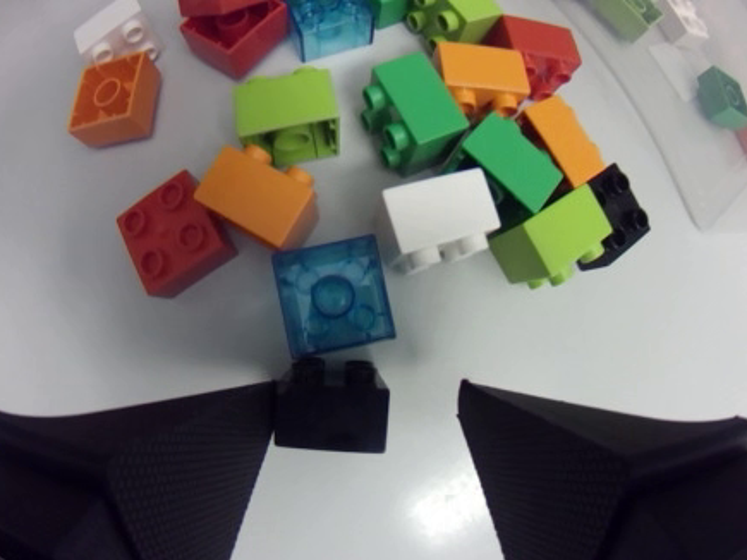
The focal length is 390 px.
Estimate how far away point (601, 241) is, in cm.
12.5
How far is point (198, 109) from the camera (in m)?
0.136
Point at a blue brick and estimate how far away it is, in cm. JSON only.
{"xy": [334, 301], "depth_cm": 11.5}
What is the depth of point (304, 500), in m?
0.130
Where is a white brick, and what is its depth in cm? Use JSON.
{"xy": [437, 217], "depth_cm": 10.9}
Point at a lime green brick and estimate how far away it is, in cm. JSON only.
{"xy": [284, 105], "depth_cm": 10.7}
